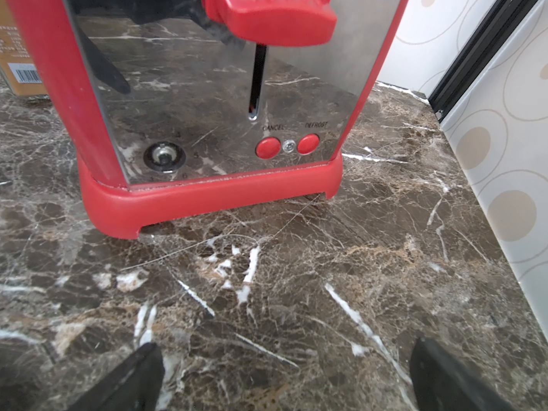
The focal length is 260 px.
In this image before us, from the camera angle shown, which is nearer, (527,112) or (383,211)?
(383,211)

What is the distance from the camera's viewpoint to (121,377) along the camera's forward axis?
0.240 feet

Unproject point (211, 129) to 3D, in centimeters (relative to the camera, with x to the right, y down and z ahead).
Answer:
(-3.1, -3.6, 13.4)

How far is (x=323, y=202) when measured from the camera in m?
0.224

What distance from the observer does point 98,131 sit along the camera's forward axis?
0.117 meters

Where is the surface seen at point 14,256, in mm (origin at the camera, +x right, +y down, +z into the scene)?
(-148, 27, 158)

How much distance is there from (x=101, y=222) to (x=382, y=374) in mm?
186

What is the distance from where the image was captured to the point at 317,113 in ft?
0.496

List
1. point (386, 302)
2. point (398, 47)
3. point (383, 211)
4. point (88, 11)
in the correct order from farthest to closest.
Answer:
1. point (398, 47)
2. point (383, 211)
3. point (386, 302)
4. point (88, 11)

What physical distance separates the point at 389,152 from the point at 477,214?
0.349 ft

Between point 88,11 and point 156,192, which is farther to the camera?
point 156,192

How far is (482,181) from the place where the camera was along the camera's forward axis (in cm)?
33.7

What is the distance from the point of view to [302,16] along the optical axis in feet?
0.282

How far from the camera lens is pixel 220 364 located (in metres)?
0.146

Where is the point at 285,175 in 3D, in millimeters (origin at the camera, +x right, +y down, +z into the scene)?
(8, -19, 178)

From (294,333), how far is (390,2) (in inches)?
6.75

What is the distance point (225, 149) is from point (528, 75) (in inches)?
15.34

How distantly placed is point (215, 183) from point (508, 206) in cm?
34.7

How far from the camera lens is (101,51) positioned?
95 millimetres

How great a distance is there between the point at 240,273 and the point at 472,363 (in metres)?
0.167

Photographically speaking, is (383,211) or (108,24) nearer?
(108,24)

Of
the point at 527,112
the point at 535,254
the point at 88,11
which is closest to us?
the point at 88,11

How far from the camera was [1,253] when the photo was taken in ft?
0.518
